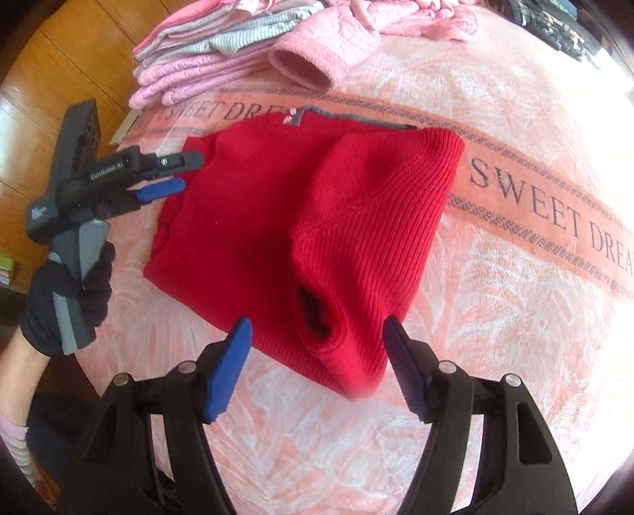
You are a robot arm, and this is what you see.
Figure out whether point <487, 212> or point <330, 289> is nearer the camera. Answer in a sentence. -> Between point <330, 289> and point <487, 212>, the one that comes first in depth is point <330, 289>.
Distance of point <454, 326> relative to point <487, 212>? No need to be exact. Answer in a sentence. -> The actual distance between point <487, 212> and point <454, 326> is close to 13 centimetres.
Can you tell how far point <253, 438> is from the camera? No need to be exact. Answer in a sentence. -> The z-distance from the camera to point <253, 438> is 20 centimetres.
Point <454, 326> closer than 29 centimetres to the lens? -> yes
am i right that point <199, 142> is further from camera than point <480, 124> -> yes
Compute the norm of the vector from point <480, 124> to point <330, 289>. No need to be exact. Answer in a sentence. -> From point <480, 124> to point <330, 289> it is 30 centimetres.
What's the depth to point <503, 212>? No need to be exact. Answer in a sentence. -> Point <503, 212> appears at a camera distance of 21 centimetres.
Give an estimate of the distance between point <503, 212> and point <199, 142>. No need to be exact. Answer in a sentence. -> The segment joining point <503, 212> and point <199, 142> has a length of 42 centimetres.
